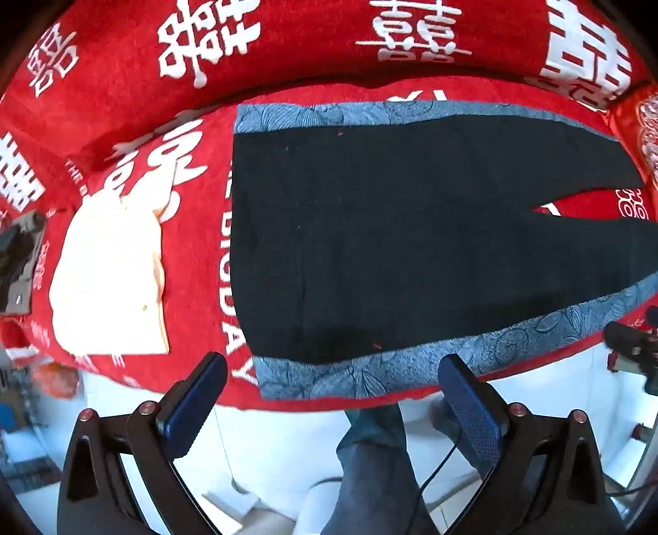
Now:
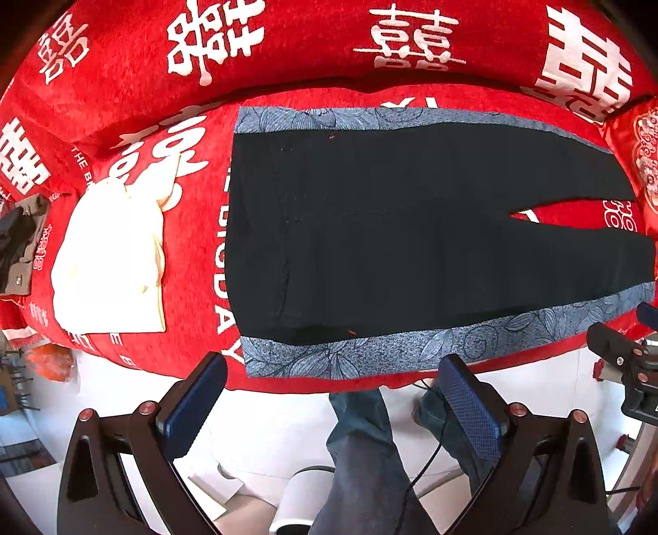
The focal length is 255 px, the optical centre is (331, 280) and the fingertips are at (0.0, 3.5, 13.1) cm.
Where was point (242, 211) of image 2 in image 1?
[247, 217]
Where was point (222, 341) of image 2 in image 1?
[232, 362]
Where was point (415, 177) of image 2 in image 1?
[433, 172]
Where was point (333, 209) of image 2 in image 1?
[348, 210]
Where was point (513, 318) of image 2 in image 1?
[542, 318]
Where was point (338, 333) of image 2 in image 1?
[361, 346]
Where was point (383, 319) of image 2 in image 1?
[409, 329]
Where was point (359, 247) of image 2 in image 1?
[379, 250]
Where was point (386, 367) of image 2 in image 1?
[415, 382]
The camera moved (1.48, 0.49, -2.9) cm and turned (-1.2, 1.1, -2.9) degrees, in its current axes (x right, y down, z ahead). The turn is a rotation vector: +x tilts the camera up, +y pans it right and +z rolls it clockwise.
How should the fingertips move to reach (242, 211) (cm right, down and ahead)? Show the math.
Match in image 1: (247, 217)
Lens distortion: small
With the camera's turn undone = (247, 217) rotated by (1.2, -1.1, 2.9) degrees = (245, 207)
Shift in y = 207 − 211 = -4 px, too small to triangulate
Depth ≈ 28.5 cm
Right of the camera ≈ -10.7 cm
Down from the camera ≈ -8.3 cm
From the fingertips = (right, down, depth) − fingertips = (-10.7, -8.3, 28.5) − (0.0, 3.5, 13.1) = (-10.7, -11.8, 15.4) cm
If I closed now, would that point be between the fingertips? no
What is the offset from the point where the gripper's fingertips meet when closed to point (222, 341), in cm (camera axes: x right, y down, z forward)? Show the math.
Match in image 1: (232, 362)
Lens distortion: small
With the camera's turn undone = (232, 362) rotated by (1.2, -1.1, 2.9) degrees = (223, 352)
Shift in y = 352 − 341 = 11 px
Pixels from centre = 352 − 280 = 72 px
Depth = (focal length × move down − pixels from centre × move ahead) ÷ shift = (255 × 0.49 − 72 × (-2.9)) ÷ 11 = (124.95 − (-208.8)) ÷ 11 = 333.75 ÷ 11 = 30.3 cm
Right of the camera ≈ -14.1 cm
Down from the camera ≈ 8.0 cm
From the fingertips = (right, down, depth) − fingertips = (-14.1, 8.0, 30.3) − (0.0, 3.5, 13.1) = (-14.1, 4.5, 17.2) cm
If I closed now, would that point be between the fingertips? no
